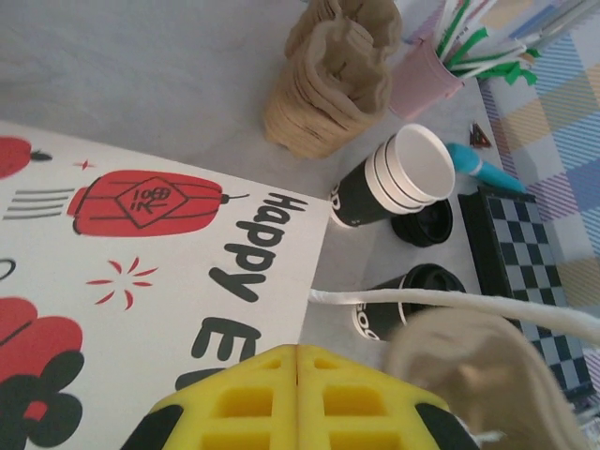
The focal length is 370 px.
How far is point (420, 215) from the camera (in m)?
0.528
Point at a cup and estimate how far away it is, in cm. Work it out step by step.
Position in the image: (422, 80)
Endpoints: (402, 61), (432, 103)
Apparent span = √((432 - 402)² + (103 - 61)²) = 52 px
True span ≈ 8.4 cm
Depth = focal length × true span / apparent span = 370 × 8.4 / 52 = 59.8 cm
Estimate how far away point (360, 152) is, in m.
0.559
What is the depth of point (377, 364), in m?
0.456
